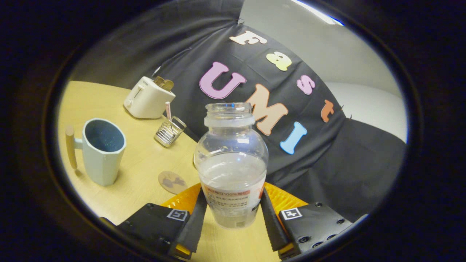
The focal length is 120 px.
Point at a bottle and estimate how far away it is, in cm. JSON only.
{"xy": [230, 152], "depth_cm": 8.9}
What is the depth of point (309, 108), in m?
0.90
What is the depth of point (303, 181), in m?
0.81
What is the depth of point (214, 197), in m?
0.09
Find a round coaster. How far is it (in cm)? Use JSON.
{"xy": [172, 182], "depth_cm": 23.9}
